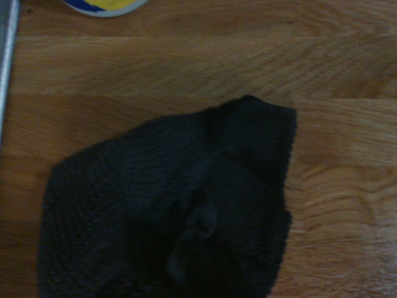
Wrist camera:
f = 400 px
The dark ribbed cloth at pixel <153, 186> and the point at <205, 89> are 10.0 cm apart.
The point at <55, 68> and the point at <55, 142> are 6.1 cm apart.
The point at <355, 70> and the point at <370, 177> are 8.0 cm apart.
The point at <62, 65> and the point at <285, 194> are 20.3 cm apart.
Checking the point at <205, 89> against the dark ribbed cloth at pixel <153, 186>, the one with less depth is the dark ribbed cloth at pixel <153, 186>.
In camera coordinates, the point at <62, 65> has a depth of 32.5 cm.
